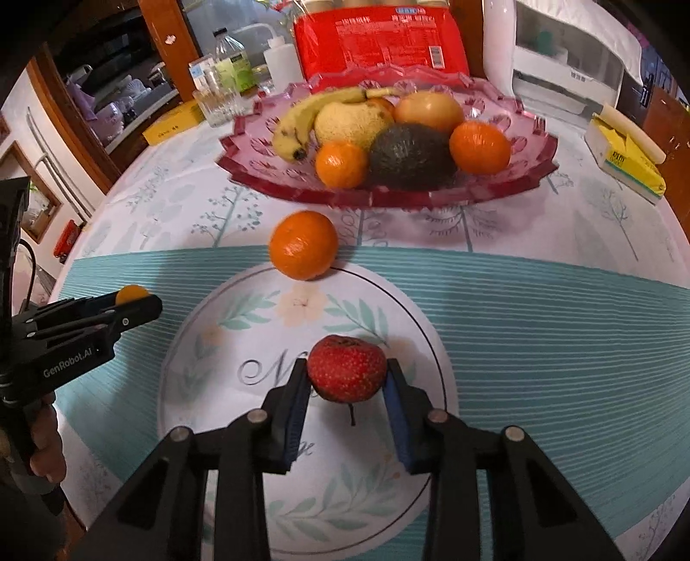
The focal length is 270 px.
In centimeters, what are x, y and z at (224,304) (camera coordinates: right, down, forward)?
(-8.9, 0.6, 18.0)

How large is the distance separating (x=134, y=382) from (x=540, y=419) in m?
0.297

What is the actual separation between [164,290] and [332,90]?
25.4 centimetres

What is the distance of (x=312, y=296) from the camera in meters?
0.172

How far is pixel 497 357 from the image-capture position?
13.4 cm

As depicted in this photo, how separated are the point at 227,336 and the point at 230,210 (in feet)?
0.432

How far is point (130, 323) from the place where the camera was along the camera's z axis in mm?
131

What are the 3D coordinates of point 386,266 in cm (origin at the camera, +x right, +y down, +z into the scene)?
(2.7, -2.0, 17.4)

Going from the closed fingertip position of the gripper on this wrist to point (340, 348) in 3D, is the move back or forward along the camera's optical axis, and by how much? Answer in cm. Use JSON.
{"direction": "back", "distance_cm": 2.6}

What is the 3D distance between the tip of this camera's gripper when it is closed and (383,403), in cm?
2.9

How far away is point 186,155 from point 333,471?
0.473m

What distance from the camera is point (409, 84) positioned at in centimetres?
23.0

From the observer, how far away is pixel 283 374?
150 mm

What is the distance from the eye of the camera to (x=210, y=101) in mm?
324

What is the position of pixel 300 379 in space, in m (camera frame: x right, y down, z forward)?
(-0.018, 0.033, 0.100)

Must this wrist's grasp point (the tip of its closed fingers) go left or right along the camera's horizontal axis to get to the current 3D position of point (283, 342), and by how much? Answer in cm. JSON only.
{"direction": "left", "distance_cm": 4.0}

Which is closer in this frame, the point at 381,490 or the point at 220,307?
the point at 381,490

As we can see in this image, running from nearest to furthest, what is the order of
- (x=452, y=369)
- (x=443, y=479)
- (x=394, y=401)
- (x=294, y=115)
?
1. (x=443, y=479)
2. (x=394, y=401)
3. (x=452, y=369)
4. (x=294, y=115)

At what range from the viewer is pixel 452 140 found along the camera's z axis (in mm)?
152

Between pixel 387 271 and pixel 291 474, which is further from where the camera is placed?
pixel 387 271

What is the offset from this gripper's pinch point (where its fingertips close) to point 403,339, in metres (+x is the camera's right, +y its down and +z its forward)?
(0.032, -0.012, 0.020)

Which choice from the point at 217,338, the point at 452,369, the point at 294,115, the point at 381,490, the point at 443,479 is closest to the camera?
the point at 443,479

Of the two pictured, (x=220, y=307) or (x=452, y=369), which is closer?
(x=452, y=369)

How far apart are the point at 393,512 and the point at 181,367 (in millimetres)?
169

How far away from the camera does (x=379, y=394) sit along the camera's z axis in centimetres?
13.7

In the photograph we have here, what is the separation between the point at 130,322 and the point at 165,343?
47 mm

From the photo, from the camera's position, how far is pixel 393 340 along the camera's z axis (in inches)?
5.91
